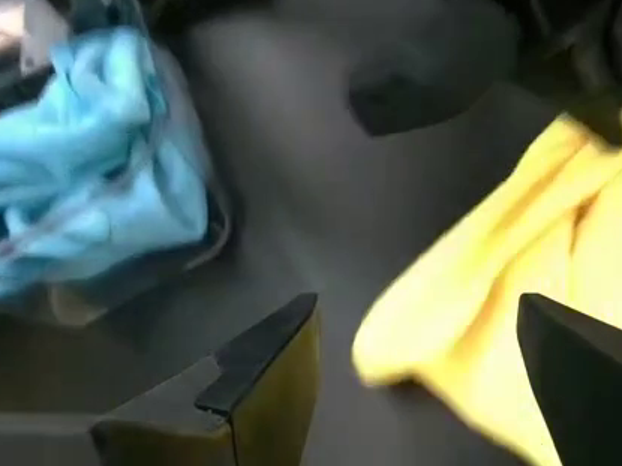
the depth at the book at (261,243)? I can't answer that: there isn't a book in the photo.
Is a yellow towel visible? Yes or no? Yes
